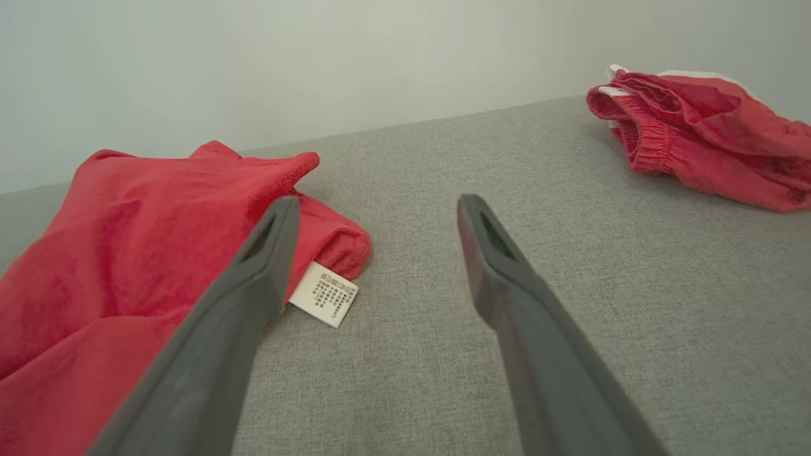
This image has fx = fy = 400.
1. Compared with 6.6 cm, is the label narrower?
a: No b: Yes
b
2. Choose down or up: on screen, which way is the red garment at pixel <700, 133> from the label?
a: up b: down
a
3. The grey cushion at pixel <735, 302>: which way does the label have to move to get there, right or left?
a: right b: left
a
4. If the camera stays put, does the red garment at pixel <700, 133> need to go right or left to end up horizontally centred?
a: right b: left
b
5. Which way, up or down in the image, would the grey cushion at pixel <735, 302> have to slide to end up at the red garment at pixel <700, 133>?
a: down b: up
b
